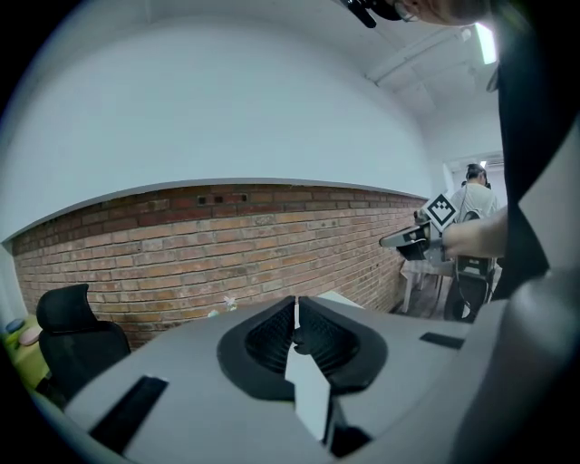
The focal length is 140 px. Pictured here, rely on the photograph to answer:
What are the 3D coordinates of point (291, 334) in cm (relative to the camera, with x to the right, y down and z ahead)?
(-0.1, 8.4, 9.5)

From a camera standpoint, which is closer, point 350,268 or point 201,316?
point 201,316

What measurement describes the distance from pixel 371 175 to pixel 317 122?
501mm

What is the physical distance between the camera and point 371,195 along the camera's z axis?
1.046 meters

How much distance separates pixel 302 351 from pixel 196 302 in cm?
53.4

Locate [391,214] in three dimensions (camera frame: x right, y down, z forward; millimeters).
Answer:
(1000, -173, 1206)

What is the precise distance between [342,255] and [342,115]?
3.153 feet

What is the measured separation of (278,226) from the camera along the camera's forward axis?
28.31 inches

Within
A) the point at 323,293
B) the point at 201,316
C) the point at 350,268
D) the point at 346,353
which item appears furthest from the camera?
the point at 350,268

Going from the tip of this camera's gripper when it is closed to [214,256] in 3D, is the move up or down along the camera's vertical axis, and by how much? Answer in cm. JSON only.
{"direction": "down", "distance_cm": 6.3}

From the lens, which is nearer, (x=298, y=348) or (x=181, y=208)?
(x=298, y=348)

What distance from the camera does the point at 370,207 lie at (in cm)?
104.5

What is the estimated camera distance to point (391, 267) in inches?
49.54

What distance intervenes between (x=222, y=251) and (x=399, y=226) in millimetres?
1681

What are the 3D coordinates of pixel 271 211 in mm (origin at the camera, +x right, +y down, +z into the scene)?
(-108, -103, 700)

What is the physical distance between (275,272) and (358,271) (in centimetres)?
68.3

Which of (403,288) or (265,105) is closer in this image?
(265,105)

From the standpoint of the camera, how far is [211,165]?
444 mm

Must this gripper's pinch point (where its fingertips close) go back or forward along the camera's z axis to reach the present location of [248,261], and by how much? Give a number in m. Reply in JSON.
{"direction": "forward", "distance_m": 0.547}

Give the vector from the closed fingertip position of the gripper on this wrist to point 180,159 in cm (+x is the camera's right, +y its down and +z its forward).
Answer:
(-42.3, -32.4, 28.1)

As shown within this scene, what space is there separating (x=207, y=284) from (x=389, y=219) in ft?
5.080

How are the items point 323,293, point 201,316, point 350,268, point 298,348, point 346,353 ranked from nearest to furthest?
point 346,353
point 298,348
point 201,316
point 323,293
point 350,268

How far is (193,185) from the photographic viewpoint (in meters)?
0.485

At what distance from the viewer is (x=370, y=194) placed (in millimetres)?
1040

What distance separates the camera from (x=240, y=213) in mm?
636

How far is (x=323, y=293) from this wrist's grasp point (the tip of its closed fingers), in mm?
854

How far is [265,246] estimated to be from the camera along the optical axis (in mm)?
693
